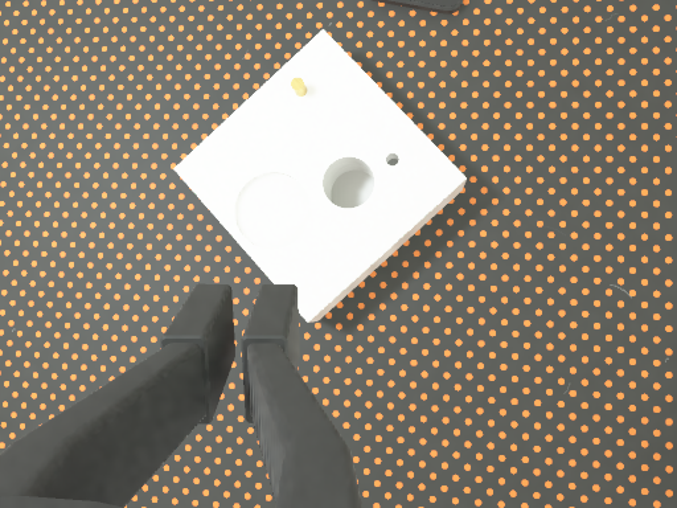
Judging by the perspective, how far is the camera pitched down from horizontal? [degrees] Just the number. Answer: 82
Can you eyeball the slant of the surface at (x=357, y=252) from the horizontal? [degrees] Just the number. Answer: 0
